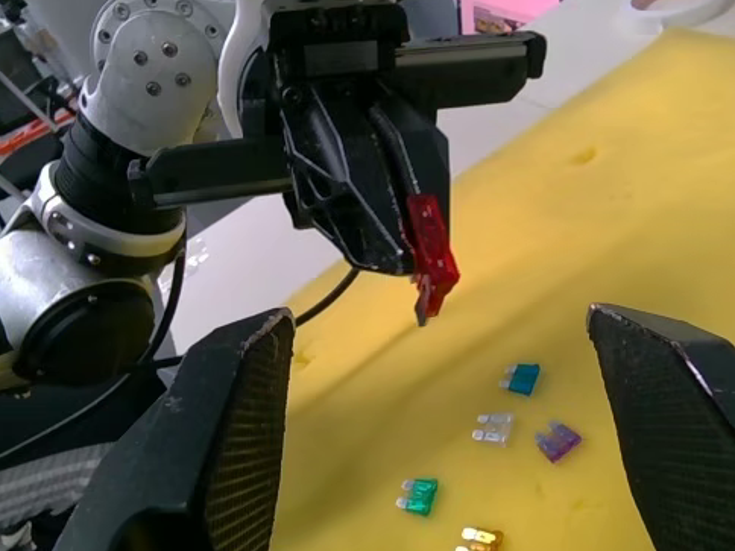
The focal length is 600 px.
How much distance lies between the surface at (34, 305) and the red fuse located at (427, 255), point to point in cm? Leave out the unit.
23.5
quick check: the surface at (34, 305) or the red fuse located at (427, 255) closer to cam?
red fuse located at (427, 255)
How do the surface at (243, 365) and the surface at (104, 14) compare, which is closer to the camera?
surface at (243, 365)
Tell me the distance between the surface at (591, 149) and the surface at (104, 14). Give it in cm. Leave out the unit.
34.3
